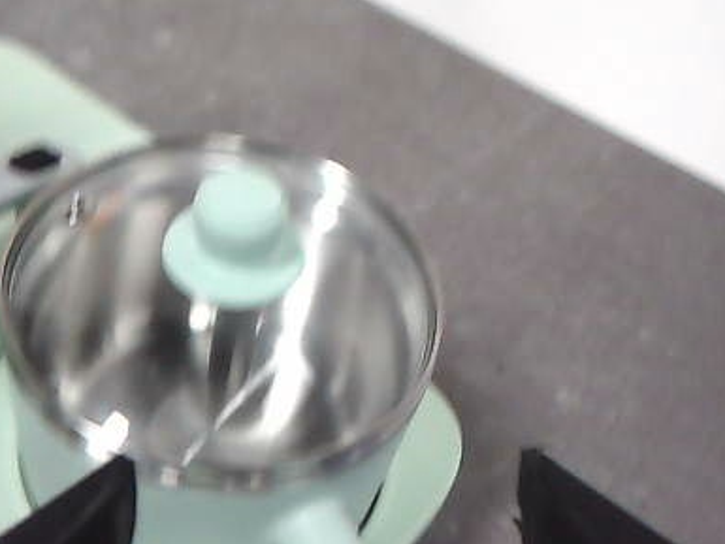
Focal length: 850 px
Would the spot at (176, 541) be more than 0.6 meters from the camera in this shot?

no

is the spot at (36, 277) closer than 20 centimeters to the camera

no

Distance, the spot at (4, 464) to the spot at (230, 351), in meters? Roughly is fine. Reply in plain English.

Straight-line distance, the spot at (4, 464) to the spot at (230, 351): 0.10 meters.

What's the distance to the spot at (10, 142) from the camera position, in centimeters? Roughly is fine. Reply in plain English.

Along the camera's viewing axis, the spot at (10, 142) is 42 centimeters out.

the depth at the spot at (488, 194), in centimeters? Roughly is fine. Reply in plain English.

The z-distance from the camera to the spot at (488, 194) is 62 centimeters.

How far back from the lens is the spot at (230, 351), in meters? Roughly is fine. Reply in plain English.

The spot at (230, 351) lies at roughly 0.34 meters from the camera.

